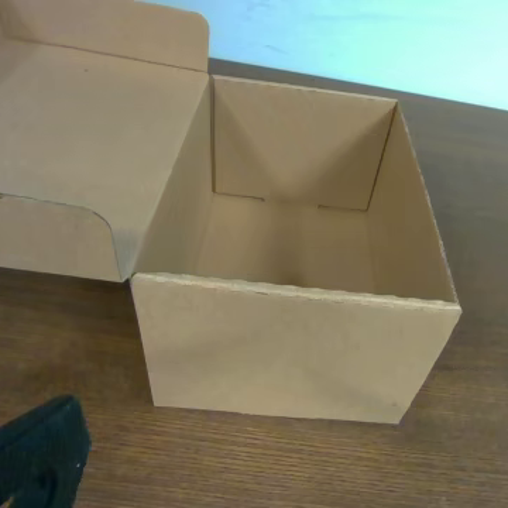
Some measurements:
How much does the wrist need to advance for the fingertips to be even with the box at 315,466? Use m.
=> ~0.090 metres
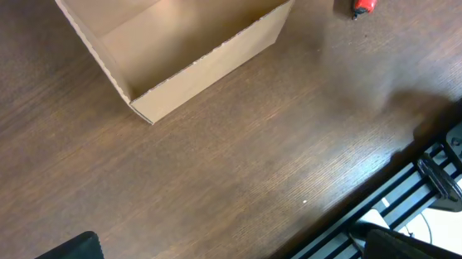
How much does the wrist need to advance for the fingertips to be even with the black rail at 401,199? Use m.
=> ~0.213 metres
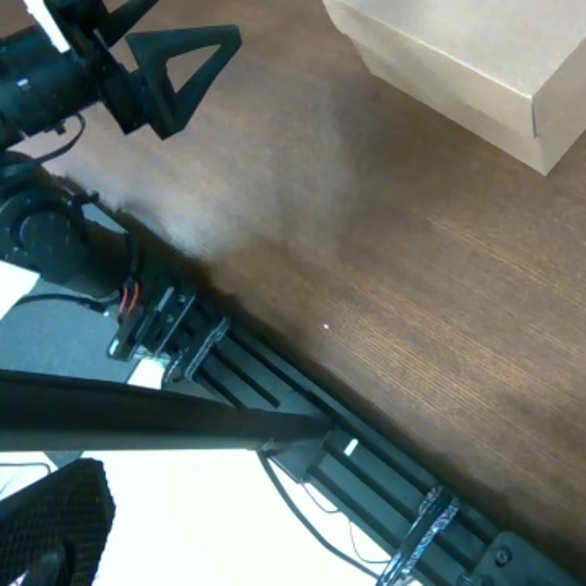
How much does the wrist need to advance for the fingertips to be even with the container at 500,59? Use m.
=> ~0.270 metres
